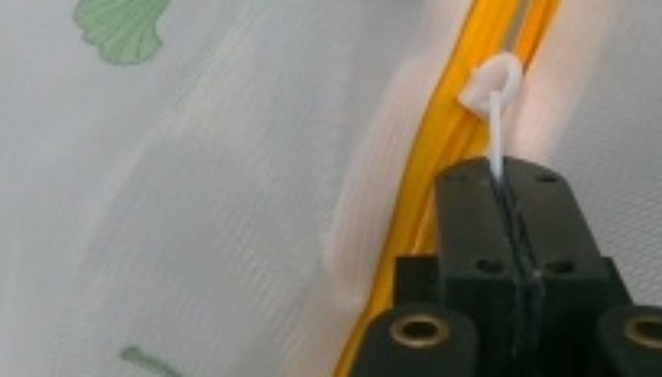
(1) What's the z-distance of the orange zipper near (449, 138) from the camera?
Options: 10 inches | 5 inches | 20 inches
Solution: 5 inches
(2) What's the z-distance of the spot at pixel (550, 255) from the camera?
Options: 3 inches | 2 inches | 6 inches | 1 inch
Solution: 3 inches
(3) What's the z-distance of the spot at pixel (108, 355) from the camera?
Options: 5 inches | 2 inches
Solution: 5 inches
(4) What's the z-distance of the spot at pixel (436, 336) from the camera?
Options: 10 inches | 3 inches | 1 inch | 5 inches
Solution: 3 inches
